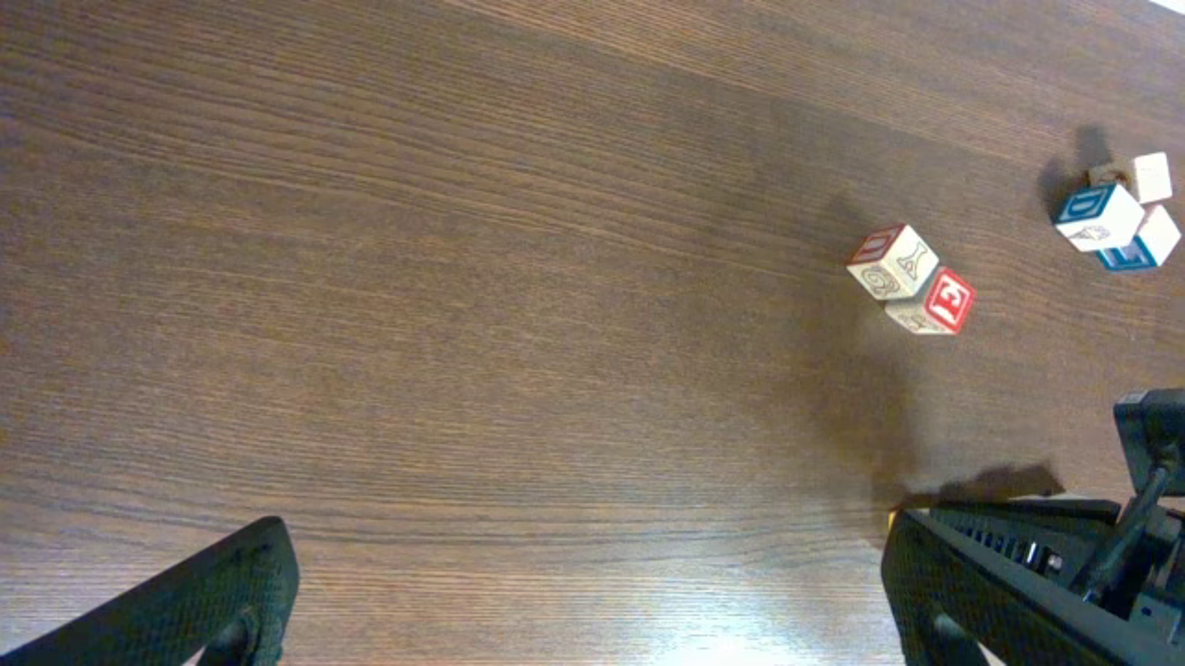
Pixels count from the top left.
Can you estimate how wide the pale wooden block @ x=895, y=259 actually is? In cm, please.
around 4.0 cm
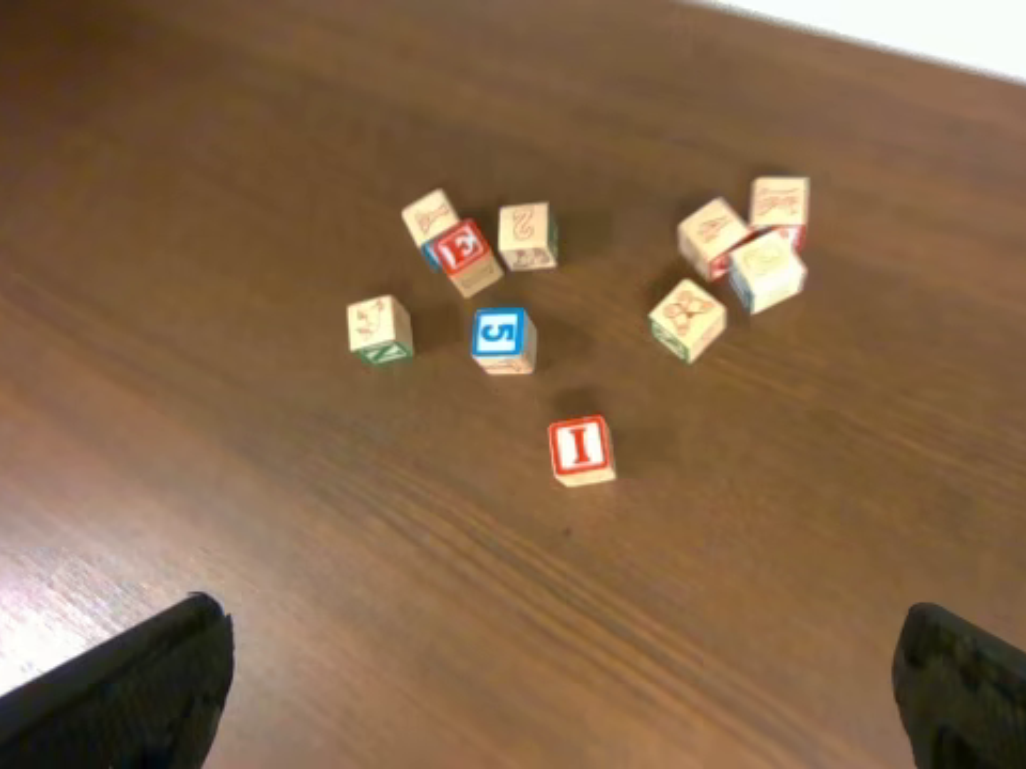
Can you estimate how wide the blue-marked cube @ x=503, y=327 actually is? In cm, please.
around 3.7 cm
